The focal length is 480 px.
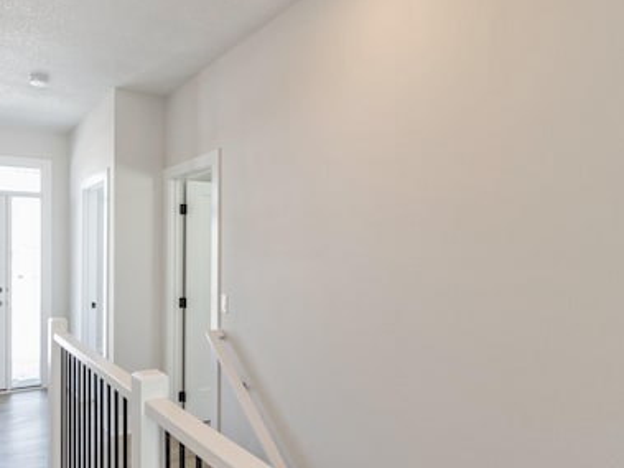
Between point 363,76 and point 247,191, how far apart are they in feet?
3.34

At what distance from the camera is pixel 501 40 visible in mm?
1703

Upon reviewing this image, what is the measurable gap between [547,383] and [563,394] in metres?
0.05

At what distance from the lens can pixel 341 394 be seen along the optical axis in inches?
86.2

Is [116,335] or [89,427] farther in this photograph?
[116,335]

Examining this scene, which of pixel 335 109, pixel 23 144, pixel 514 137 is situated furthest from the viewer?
pixel 23 144

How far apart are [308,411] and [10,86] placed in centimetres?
319

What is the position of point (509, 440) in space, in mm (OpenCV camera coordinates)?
(608, 654, 1598)

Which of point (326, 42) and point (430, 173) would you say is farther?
point (326, 42)

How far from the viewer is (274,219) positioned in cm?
267

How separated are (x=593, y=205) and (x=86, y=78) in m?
3.22

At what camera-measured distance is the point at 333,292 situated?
89.3 inches

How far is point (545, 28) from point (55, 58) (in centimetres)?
278

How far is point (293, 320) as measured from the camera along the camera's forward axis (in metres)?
2.49

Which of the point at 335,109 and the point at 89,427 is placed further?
the point at 335,109

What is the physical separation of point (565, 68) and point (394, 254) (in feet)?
2.68

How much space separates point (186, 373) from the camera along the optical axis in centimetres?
365

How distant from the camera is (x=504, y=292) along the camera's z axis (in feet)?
5.42

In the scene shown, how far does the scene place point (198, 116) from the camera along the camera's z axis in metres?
3.40

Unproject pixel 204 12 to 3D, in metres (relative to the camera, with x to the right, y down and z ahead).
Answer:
(-0.58, -1.17, 2.59)

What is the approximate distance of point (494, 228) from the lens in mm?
1693

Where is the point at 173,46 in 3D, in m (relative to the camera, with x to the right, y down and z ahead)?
(-0.86, -1.14, 2.96)

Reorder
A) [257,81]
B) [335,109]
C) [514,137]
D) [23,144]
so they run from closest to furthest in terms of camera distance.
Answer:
[514,137] → [335,109] → [257,81] → [23,144]
